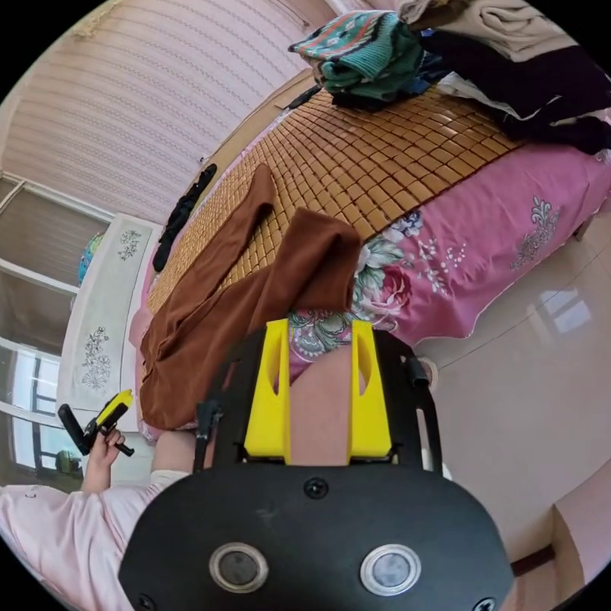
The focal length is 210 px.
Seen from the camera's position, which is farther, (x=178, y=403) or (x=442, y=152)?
(x=178, y=403)

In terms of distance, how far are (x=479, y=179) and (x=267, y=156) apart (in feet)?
2.008

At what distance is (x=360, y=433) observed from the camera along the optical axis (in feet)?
0.194

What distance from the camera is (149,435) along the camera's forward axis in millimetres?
721

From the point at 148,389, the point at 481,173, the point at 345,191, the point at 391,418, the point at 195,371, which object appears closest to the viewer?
the point at 391,418

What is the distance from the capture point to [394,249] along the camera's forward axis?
232 mm

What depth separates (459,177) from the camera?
0.623 feet

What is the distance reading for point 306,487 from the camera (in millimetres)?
41

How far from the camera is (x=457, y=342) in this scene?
518mm

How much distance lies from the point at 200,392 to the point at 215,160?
1445 mm

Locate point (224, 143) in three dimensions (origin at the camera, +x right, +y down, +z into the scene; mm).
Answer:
(-620, -1211, 1275)

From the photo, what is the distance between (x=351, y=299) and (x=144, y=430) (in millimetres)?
1163

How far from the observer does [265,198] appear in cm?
44.5

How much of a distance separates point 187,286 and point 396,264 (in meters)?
0.620

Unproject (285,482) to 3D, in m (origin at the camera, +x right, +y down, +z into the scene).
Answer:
(-0.006, 0.044, 0.042)

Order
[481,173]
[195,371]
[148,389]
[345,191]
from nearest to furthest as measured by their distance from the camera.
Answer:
1. [481,173]
2. [345,191]
3. [195,371]
4. [148,389]

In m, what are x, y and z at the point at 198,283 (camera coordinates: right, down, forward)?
(-0.310, -0.067, 0.572)

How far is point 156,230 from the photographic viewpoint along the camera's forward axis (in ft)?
5.506

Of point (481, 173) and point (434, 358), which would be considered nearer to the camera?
point (481, 173)

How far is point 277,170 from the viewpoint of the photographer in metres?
0.496

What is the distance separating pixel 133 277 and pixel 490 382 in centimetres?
207.9

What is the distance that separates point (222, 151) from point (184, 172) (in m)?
0.591

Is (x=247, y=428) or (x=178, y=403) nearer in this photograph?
(x=247, y=428)
